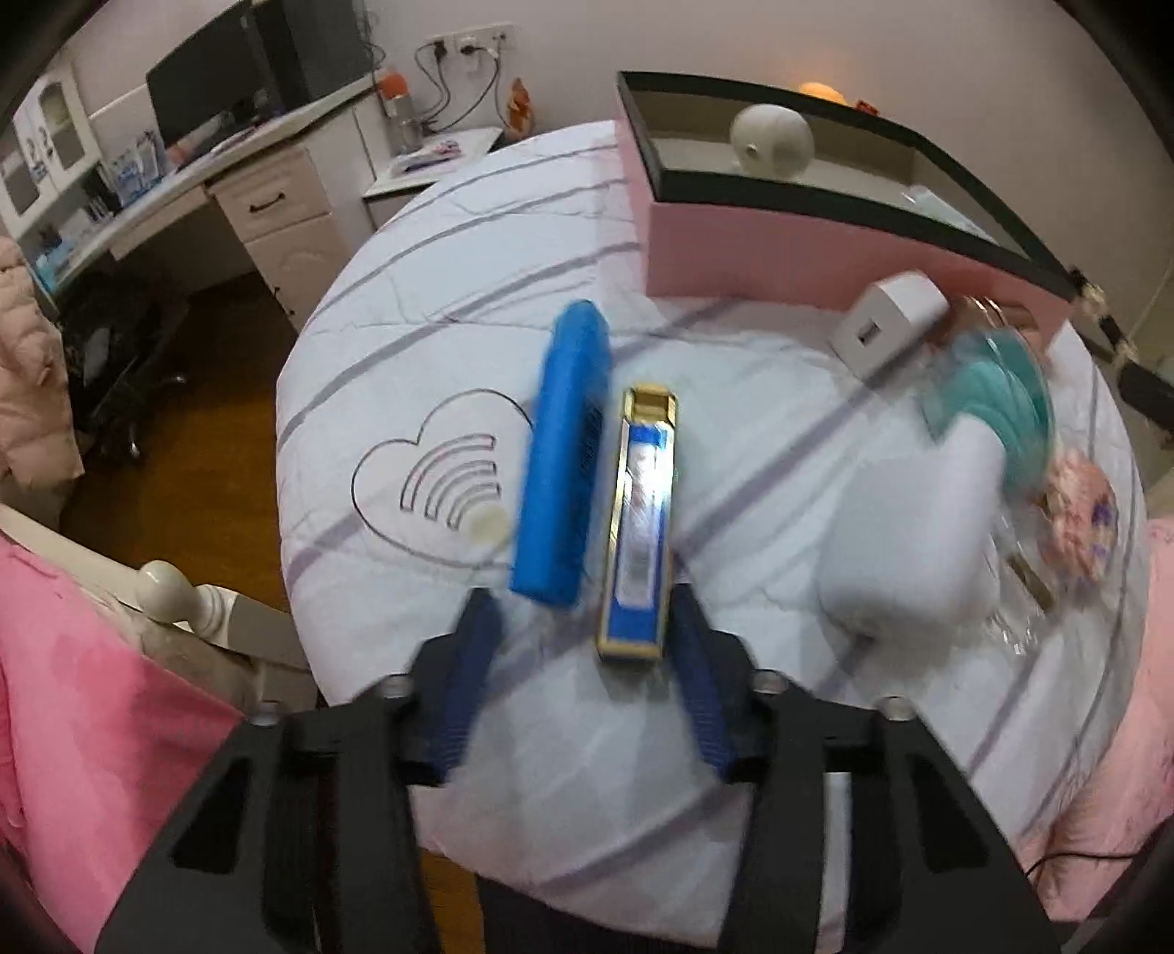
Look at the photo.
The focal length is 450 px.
1. In the camera image, is it false that the blue-and-gold pack located at x=638, y=528 isn't on the white charger located at x=888, y=324's left?
yes
2. Ranking the objects by how close they appear to the image's bottom edge, closest first, does the blue-and-gold pack located at x=638, y=528 rank above the white charger located at x=888, y=324?
yes
3. Pushing it away from the image centre, which direction does the white charger located at x=888, y=324 go: right or left?
right
4. Turn the image upside down: which of the blue-and-gold pack located at x=638, y=528 or the white charger located at x=888, y=324 would now appear higher?
the blue-and-gold pack
